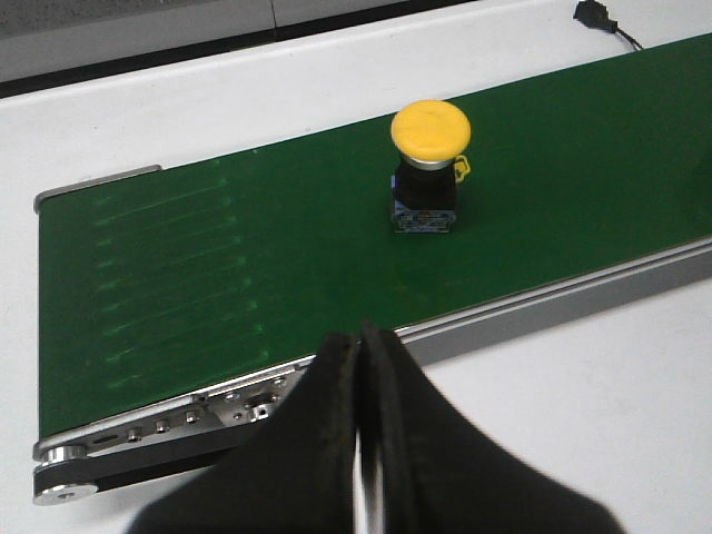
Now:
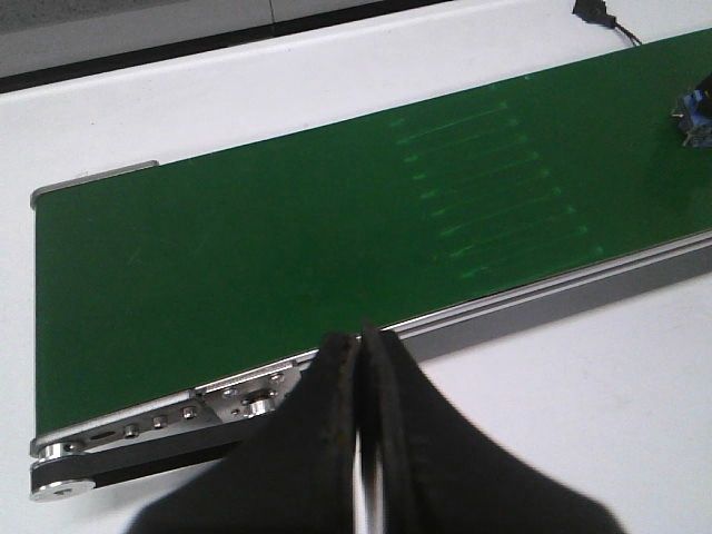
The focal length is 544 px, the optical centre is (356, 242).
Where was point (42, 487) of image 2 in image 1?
[45, 491]
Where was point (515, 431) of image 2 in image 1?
[518, 435]
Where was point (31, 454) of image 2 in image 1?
[34, 458]
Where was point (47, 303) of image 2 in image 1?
[50, 306]
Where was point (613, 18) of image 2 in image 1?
[614, 23]
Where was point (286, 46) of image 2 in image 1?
[288, 50]
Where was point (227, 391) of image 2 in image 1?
[229, 395]
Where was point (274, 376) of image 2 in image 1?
[276, 380]
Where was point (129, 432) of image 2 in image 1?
[132, 436]
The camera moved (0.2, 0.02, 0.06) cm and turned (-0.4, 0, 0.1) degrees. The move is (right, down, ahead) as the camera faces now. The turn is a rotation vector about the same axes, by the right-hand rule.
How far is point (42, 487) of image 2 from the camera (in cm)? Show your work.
Same point in image 1: (45, 491)
Lens distortion: small
With the camera's turn undone = (45, 491) rotated by (0.4, 0, -0.1) degrees = (46, 487)
Parallax in x = 46 − 42 = 4 px, too small to triangulate
Estimated depth ≈ 24.9 cm
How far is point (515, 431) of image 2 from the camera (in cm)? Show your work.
Same point in image 1: (518, 435)
Lens distortion: small
With the camera's turn undone = (518, 435) rotated by (0.4, 0, -0.1) degrees = (518, 430)
Parallax in x = 518 − 515 = 3 px, too small to triangulate
Estimated depth ≈ 32.6 cm
